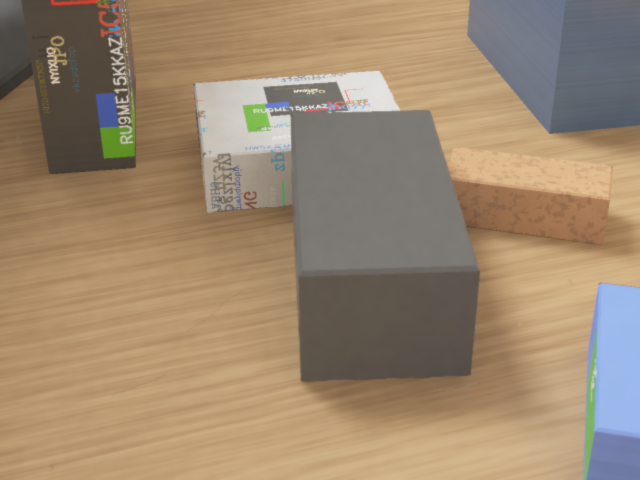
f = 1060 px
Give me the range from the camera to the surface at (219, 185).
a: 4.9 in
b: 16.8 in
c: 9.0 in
b: 16.8 in
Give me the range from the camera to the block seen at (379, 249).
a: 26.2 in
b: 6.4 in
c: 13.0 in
c: 13.0 in
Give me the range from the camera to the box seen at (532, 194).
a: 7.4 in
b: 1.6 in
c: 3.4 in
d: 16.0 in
d: 16.0 in
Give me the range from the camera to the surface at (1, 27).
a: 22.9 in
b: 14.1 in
a: 22.9 in
